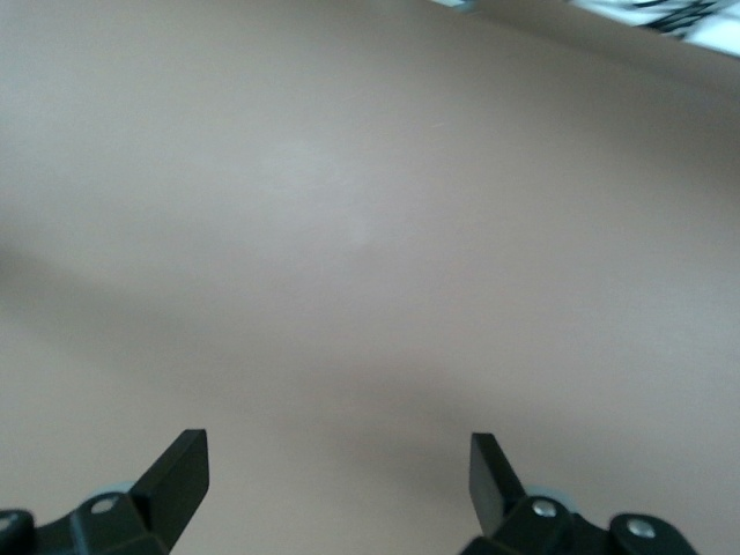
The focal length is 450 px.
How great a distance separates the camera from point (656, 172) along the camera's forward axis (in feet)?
1.46

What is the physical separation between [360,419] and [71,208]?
0.39m

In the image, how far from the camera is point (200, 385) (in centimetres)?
46.8

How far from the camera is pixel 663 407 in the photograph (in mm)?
439

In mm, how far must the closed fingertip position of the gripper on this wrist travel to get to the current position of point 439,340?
301

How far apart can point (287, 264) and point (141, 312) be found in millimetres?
166

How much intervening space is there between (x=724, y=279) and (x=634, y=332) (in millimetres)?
102

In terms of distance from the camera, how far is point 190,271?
1.547ft

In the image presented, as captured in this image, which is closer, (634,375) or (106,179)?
(634,375)

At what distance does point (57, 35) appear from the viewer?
1.608 ft

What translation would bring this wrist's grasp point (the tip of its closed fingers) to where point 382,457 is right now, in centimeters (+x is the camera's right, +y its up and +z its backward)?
(2.0, -12.2, -29.1)

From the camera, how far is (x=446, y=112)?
0.46 m

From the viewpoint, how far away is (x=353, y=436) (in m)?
0.46

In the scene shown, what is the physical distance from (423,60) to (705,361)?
415mm

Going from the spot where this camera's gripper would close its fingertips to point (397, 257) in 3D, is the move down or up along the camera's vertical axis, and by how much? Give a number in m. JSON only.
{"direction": "up", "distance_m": 0.082}

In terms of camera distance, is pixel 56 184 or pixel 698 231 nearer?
pixel 698 231

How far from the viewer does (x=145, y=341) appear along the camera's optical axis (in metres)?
0.47

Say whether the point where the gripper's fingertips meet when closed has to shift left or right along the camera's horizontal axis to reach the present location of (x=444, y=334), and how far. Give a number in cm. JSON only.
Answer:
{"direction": "right", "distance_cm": 8.3}

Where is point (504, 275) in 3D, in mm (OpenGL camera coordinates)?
(133, 4, -452)

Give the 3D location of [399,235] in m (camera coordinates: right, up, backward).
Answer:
(0.027, 0.045, -0.460)

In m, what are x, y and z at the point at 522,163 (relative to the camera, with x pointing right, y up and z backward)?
(0.152, 0.118, -0.454)

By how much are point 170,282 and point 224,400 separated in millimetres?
137

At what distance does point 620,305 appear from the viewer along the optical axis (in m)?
0.44

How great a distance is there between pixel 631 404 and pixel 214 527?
0.45 metres

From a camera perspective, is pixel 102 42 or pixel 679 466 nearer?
pixel 679 466
